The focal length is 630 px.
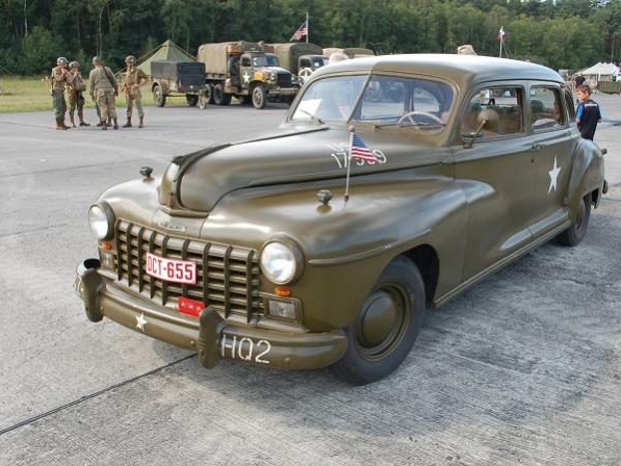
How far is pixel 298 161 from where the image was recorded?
357cm

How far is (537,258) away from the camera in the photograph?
5.72 m

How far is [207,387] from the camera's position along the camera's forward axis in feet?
11.1

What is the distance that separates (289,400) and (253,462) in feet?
1.81

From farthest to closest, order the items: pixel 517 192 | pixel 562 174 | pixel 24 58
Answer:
pixel 24 58 → pixel 562 174 → pixel 517 192

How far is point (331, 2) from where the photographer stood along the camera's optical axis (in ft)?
251

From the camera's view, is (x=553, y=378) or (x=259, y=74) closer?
(x=553, y=378)

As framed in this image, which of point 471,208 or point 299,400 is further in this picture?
point 471,208

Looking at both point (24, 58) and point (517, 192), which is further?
point (24, 58)

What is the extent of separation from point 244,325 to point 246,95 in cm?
2327

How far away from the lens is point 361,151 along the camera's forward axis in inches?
143

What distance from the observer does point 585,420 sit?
3.05 metres

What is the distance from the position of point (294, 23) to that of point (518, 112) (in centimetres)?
6741

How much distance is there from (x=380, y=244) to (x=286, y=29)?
6807 cm

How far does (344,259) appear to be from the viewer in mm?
2928

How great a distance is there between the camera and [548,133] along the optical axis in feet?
17.3

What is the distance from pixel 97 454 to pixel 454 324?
2399 millimetres

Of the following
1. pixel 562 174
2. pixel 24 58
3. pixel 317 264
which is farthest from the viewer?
pixel 24 58

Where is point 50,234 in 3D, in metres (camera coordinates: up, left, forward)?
(-0.02, 2.58, 6.31)

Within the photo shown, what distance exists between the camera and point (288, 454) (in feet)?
9.12

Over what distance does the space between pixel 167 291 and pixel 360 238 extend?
1041 mm

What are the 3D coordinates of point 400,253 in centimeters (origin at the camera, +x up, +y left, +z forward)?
(-11, -47, 328)

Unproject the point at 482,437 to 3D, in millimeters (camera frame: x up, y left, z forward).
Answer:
(-939, -789, 2903)
